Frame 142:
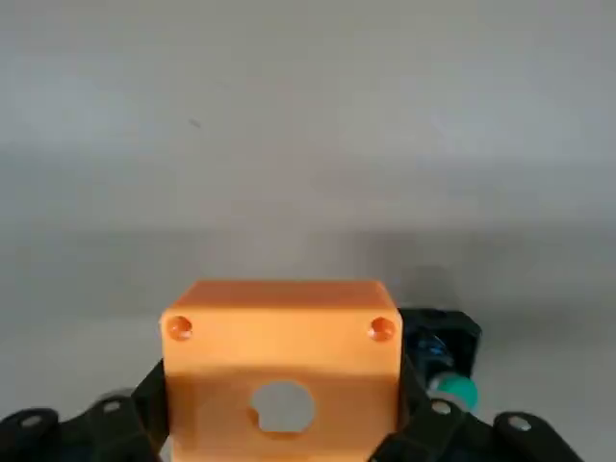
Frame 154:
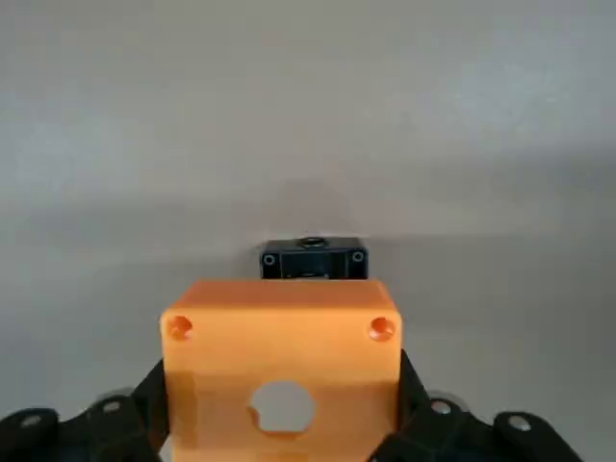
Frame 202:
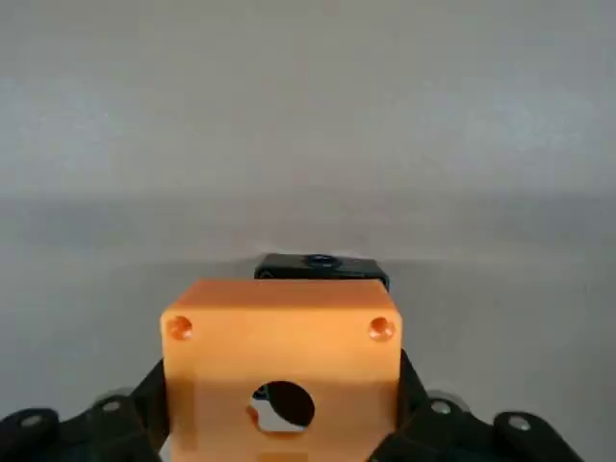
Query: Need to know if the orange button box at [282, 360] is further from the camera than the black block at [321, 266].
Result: No
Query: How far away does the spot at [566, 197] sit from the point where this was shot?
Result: 21.8 cm
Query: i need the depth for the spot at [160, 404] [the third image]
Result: 11.3 cm
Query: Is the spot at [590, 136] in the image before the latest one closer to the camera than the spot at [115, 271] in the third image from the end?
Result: Yes
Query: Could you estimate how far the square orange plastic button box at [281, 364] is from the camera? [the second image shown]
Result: 11.8 cm
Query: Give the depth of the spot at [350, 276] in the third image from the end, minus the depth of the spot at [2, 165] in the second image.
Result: 7.8 cm
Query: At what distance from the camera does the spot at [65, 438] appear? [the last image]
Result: 9.4 cm
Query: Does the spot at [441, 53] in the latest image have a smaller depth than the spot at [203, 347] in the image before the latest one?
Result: No
